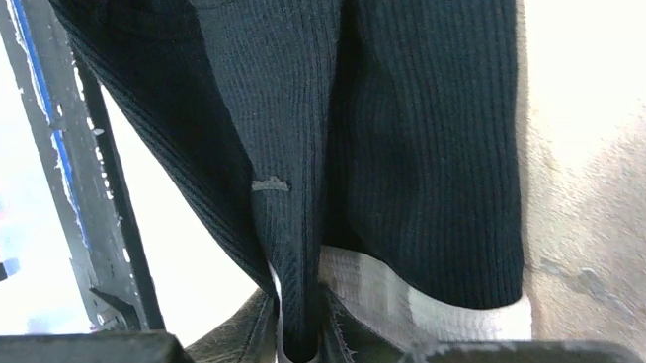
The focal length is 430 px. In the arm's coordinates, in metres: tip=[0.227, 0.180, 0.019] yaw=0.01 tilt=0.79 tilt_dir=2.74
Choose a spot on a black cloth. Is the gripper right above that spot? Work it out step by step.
Black cloth: pixel (301, 62)
Going straight down, the gripper lands at: (321, 272)
Gap right in the image: about 0.005 m, after correcting for the viewing angle (in raw pixels, the point is left of the landing spot)
Gap up in the image: about 0.077 m
Image right, in the arm's axes = (cos(yaw), sin(yaw)) = (cos(0.01), sin(0.01)) = (1.000, 0.010)
Image up, in the arm's axes = (-sin(yaw), cos(yaw)) = (-0.010, 1.000)
Move = gap right * image right + gap up * image up = 0.005 * (1.000, 0.010) + 0.077 * (-0.010, 1.000) = (0.004, 0.077) m
Target = tip + move = (0.227, 0.180) + (0.004, 0.077) = (0.231, 0.257) m
Length of the move = sqrt(0.004^2 + 0.077^2) = 0.077 m
Lined up (within 0.02 m)? 0.077 >= 0.02, so no
